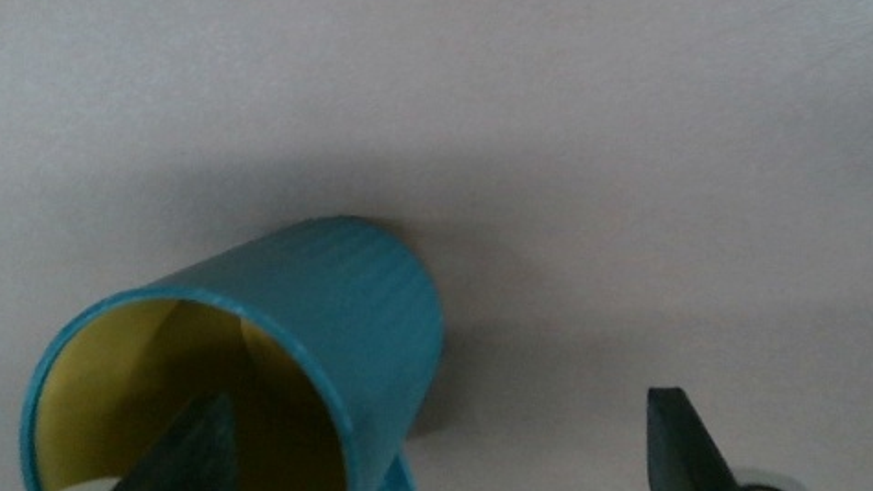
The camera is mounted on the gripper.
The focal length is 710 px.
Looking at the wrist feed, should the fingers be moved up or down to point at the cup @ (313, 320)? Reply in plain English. Nudge it up.
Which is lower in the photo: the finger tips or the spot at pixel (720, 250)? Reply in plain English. In the photo, the finger tips appear lower than the spot at pixel (720, 250).
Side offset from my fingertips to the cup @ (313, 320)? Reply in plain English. Maybe 0.029 meters left.
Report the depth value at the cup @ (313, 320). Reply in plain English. It's about 0.160 meters away.
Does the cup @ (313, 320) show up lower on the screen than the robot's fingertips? No.
